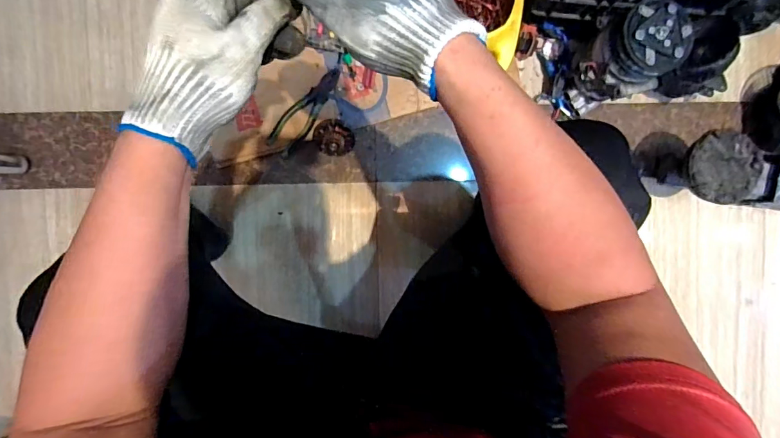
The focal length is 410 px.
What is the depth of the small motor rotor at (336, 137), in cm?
77.8
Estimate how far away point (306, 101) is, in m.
0.781
